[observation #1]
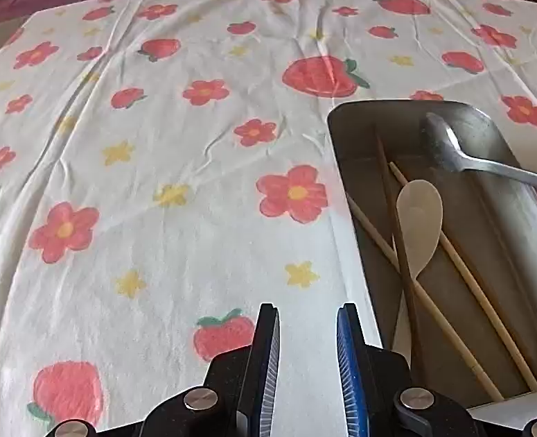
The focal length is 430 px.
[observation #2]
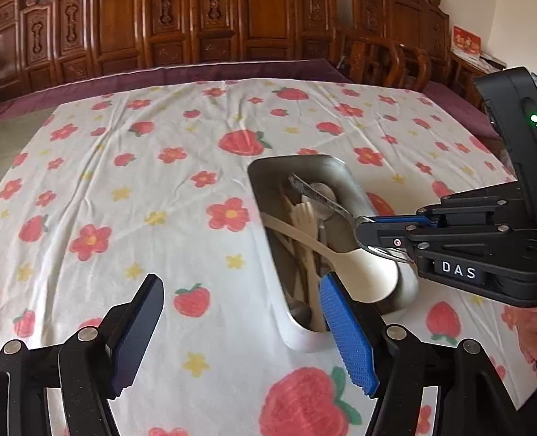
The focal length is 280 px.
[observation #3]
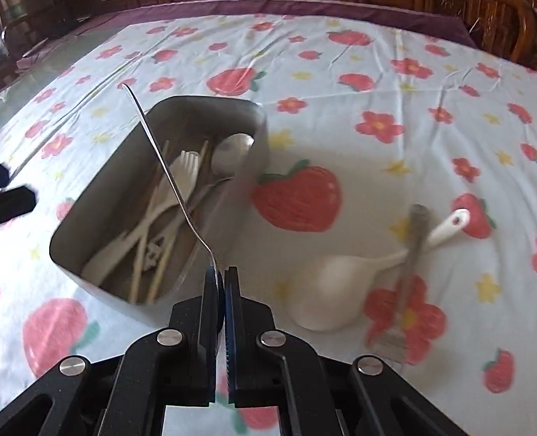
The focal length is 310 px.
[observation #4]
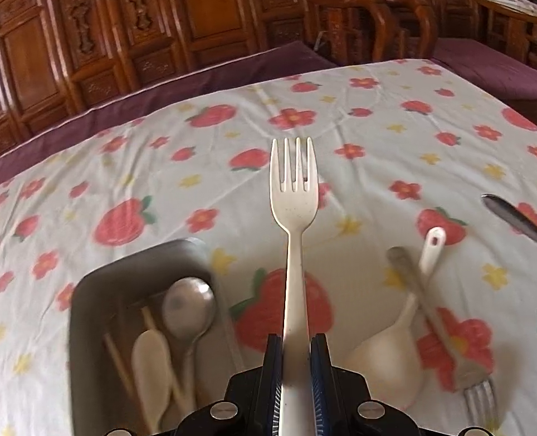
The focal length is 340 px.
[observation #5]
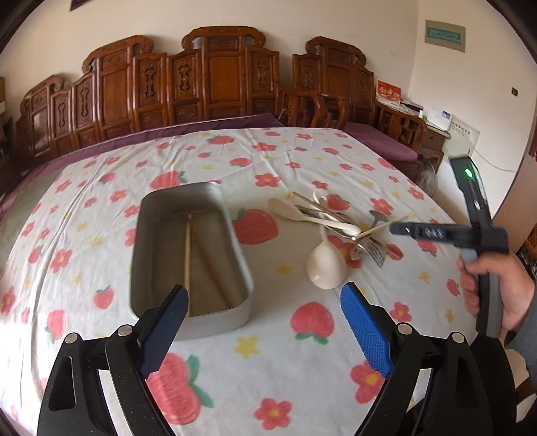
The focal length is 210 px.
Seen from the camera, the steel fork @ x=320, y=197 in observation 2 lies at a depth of 328 millimeters.
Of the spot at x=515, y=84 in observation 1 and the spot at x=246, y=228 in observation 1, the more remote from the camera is the spot at x=515, y=84 in observation 1.
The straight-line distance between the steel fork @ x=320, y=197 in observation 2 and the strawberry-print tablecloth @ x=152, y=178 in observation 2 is 228 millimeters.
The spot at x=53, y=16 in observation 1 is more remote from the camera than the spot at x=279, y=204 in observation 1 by 276 millimeters.
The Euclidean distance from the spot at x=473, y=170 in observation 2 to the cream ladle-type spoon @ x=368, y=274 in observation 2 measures 424 millimeters.
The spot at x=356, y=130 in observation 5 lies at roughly 1151 millimeters from the camera.
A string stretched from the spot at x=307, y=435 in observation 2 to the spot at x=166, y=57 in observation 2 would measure 1375 millimeters.
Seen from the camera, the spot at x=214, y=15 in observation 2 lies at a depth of 1008 millimeters.
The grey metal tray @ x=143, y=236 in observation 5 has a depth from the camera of 244 millimeters.
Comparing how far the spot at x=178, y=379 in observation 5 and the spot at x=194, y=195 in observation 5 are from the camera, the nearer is the spot at x=178, y=379 in observation 5.
